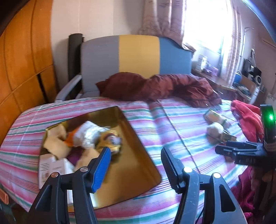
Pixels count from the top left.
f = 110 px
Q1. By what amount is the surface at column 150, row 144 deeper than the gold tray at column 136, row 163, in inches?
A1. Around 2.0 inches.

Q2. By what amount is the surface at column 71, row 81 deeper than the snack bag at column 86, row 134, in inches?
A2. Around 20.1 inches.

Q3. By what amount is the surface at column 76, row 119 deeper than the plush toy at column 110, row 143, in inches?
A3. Around 3.6 inches.

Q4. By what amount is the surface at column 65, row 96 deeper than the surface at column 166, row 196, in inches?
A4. Around 17.1 inches.

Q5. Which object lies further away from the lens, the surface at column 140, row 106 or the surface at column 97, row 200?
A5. The surface at column 140, row 106.

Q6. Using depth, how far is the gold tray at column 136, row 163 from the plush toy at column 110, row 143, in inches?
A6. Around 3.3 inches.

